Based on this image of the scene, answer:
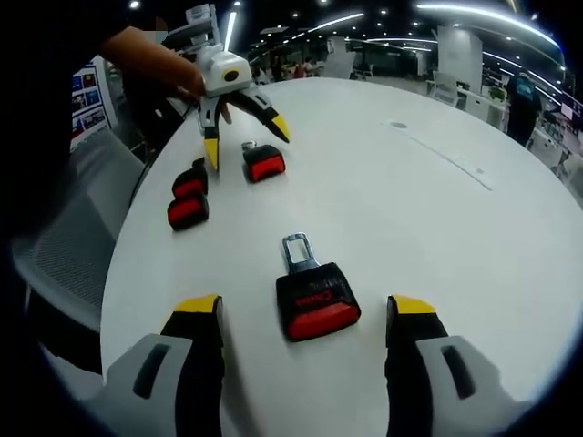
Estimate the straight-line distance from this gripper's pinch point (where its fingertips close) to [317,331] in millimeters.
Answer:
24

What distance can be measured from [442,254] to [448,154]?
0.265 m

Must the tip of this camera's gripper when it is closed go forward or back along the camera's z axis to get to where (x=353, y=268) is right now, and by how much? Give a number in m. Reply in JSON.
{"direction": "forward", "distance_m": 0.031}

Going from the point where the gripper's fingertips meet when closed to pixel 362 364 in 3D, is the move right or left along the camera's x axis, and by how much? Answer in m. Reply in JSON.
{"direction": "right", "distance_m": 0.039}

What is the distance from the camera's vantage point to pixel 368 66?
3.747m

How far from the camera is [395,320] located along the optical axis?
6.7 centimetres

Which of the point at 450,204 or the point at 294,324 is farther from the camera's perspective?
the point at 450,204

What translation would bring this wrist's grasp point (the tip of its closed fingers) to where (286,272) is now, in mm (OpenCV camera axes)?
(-15, -12, 36)

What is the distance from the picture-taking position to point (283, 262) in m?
0.169

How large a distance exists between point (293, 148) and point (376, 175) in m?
0.162

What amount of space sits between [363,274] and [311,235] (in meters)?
0.064

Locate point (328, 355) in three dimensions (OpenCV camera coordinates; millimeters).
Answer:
(21, 97, 107)

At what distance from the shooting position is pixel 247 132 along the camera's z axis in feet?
1.513

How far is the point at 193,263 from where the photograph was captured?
178mm

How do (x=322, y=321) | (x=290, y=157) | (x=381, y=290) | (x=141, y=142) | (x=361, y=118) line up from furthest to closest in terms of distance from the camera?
1. (x=141, y=142)
2. (x=361, y=118)
3. (x=290, y=157)
4. (x=381, y=290)
5. (x=322, y=321)

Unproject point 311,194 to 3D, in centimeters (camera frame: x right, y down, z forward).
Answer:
(1.6, -2.6, 23.5)

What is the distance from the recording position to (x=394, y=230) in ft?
0.583

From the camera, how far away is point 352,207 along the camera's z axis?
21.0cm

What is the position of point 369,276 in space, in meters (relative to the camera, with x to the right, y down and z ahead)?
(0.059, 0.051, 0.148)

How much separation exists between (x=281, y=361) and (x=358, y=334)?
5.8cm

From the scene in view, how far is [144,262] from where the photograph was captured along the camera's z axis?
0.183 m

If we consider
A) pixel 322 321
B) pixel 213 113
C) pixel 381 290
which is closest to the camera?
pixel 322 321

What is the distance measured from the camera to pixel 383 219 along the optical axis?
191 mm

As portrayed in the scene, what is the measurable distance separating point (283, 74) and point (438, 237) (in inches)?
203.08

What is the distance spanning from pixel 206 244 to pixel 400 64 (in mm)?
6058

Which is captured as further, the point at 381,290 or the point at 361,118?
the point at 361,118

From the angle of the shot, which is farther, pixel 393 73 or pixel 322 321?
pixel 393 73
